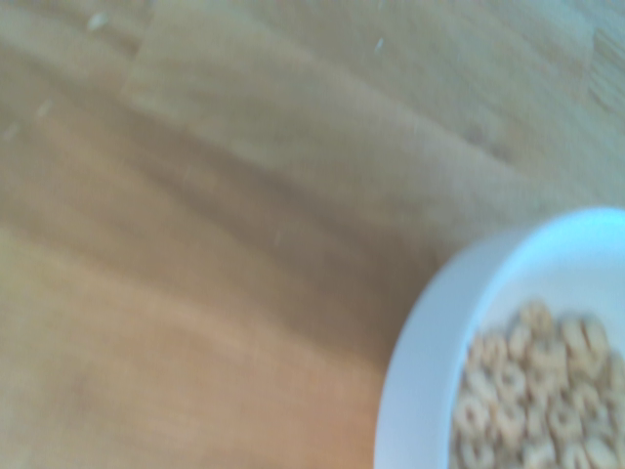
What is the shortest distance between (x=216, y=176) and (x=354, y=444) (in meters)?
0.10

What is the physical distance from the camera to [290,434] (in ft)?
0.60

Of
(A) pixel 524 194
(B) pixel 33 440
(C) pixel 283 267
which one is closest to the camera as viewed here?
(B) pixel 33 440

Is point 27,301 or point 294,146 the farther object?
point 294,146

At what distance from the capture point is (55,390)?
6.16 inches

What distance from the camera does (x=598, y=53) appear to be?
28.1cm

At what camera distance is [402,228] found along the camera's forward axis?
0.21 m

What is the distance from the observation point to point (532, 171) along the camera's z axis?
0.813 ft

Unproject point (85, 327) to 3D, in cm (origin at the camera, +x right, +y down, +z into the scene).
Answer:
(-6.3, 2.7, 16.2)

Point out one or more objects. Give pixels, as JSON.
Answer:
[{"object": "white bowl", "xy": [431, 370]}, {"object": "cereal", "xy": [531, 391]}]

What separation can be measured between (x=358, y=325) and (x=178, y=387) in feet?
0.21

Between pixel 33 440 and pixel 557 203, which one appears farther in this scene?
pixel 557 203

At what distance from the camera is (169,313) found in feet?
0.57

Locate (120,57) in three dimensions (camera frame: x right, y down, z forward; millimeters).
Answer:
(-59, -52, 180)

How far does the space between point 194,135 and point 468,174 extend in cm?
10.9

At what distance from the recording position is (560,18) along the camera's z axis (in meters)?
0.27

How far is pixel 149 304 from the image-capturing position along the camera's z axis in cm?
17.1

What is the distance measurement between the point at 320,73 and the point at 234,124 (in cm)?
4.1
